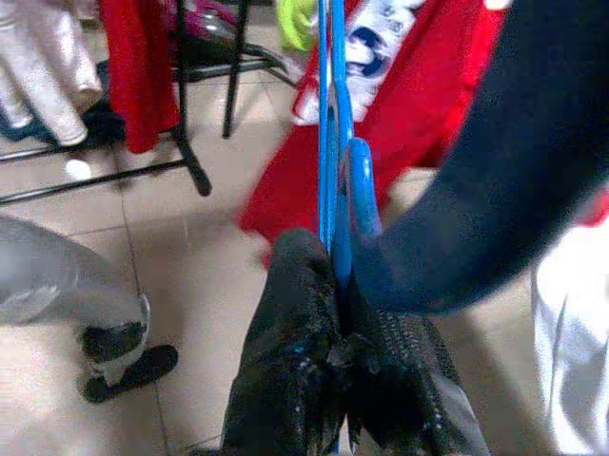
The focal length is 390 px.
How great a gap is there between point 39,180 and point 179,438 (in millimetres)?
660

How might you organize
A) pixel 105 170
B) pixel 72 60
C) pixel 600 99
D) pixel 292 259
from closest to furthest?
pixel 600 99, pixel 292 259, pixel 72 60, pixel 105 170

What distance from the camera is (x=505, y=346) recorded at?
3.159 ft

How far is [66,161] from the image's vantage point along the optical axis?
938mm

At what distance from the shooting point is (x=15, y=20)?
56.5 centimetres

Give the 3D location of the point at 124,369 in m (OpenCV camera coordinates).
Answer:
(-0.317, 0.255, 0.675)

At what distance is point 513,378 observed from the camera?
91.0cm

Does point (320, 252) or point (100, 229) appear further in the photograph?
point (100, 229)

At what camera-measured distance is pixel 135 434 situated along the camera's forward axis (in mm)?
675

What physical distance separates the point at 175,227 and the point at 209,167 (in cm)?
20.7

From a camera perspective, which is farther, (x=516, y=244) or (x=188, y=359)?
(x=188, y=359)

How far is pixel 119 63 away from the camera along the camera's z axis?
77.1 centimetres

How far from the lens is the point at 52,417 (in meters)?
0.67

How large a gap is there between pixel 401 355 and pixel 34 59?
2.472 ft

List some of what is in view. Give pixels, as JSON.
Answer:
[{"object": "blue hanger", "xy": [333, 161]}]

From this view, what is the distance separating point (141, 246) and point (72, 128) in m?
0.29

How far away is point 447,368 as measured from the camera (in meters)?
0.06

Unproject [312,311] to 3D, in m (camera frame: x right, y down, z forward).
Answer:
(0.001, 0.014, 0.062)
